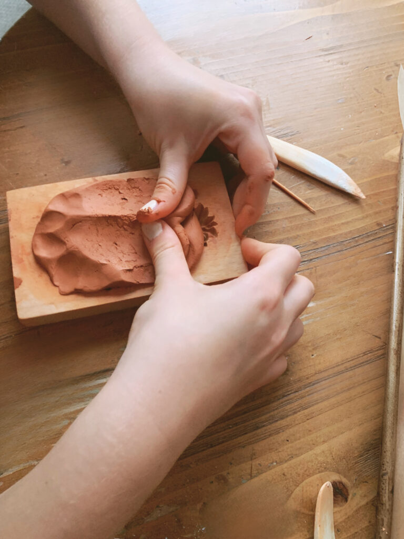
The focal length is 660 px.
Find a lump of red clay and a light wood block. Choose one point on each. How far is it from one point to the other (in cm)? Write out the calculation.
Lump of red clay: at (107, 236), depth ~ 41.4 cm
Light wood block: at (83, 305), depth ~ 40.5 cm
Difference in the image plane ~ 4.5 cm
Depth difference = 41.4 - 40.5 = 0.9 cm
Total distance = sqrt(difference in the image plane**2 + depth difference**2) = sqrt(4.5**2 + 0.9**2) = 4.6 cm
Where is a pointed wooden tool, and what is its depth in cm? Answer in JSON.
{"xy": [314, 166], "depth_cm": 46.8}
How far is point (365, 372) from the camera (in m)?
0.439
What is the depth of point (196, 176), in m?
0.438
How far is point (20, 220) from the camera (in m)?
0.417
